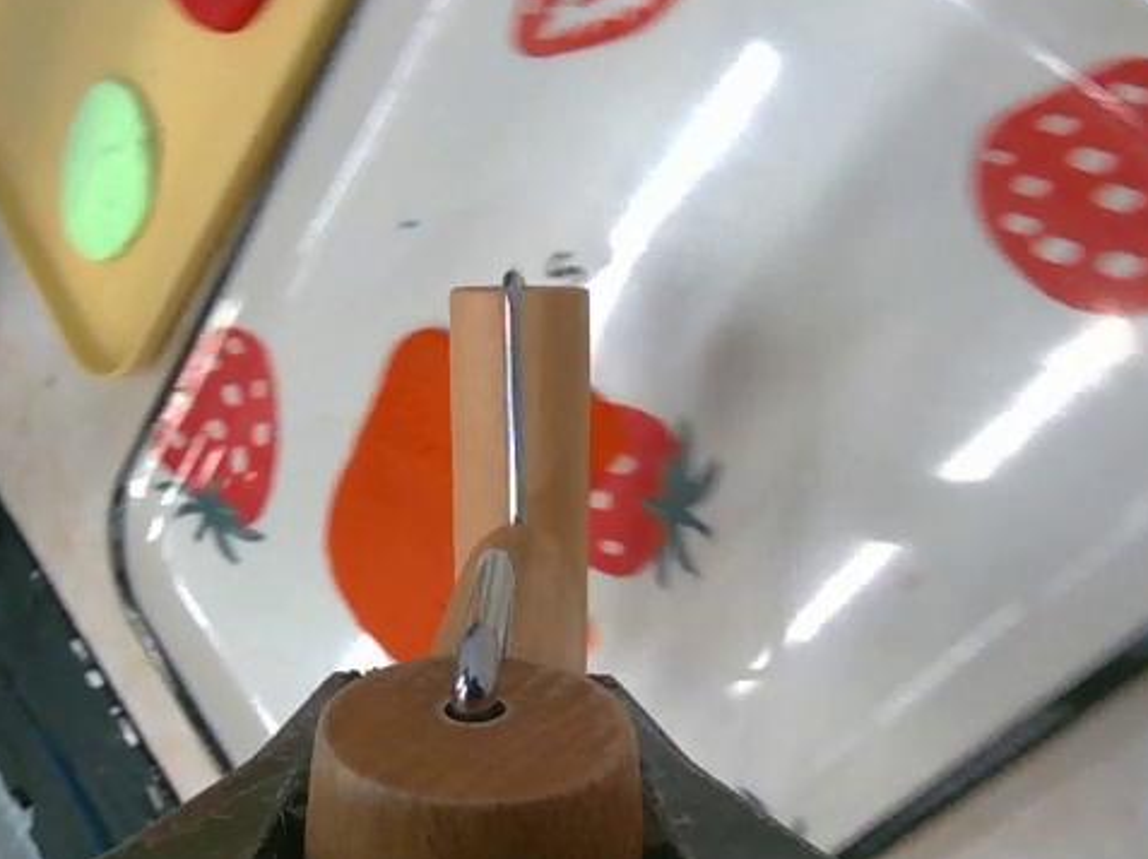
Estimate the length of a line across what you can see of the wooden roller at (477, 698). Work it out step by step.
True size ≈ 2.8 cm
Edges: (335, 698), (614, 698)
Size in pixels = 614 - 335 = 279 px
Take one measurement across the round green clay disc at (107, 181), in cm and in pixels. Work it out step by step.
True size ≈ 6.8 cm
Edges: (103, 261), (114, 81)
Size in pixels = √((114 - 103)² + (261 - 81)²) = 180 px
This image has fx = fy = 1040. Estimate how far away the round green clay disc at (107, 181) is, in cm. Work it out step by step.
Depth = focal length · true size / size in pixels = 1040 · 6.8 / 180 = 39.3 cm
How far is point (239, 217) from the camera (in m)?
0.37
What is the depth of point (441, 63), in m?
0.30
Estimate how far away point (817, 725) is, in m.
0.26
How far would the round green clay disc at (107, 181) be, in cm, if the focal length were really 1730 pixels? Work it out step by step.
Depth = focal length · true size / size in pixels = 1730 · 6.8 / 180 = 65.4 cm
